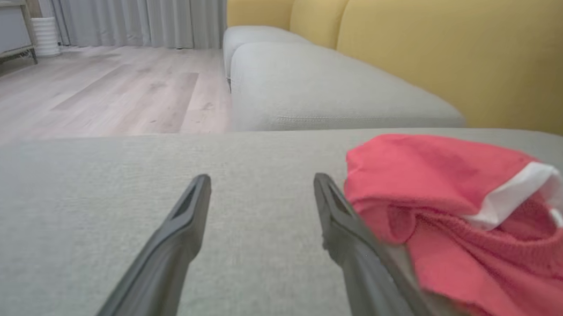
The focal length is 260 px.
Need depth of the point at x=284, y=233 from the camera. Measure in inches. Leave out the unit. 8
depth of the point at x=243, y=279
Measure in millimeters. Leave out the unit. 175
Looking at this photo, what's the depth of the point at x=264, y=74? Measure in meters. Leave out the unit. 0.81
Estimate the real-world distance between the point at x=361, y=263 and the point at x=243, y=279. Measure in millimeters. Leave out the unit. 125
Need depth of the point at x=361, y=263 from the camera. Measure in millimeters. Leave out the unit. 72
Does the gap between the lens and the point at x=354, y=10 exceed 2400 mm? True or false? false
